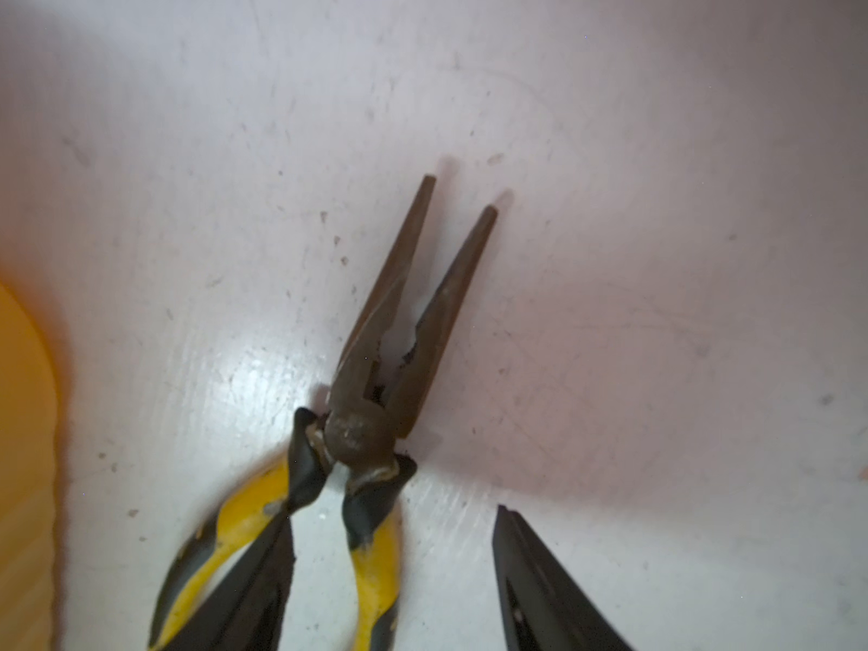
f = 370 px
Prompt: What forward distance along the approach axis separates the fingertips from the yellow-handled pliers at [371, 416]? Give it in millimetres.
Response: 8

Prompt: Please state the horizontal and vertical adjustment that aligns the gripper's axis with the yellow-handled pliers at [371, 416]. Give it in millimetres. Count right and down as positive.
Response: -8, -29

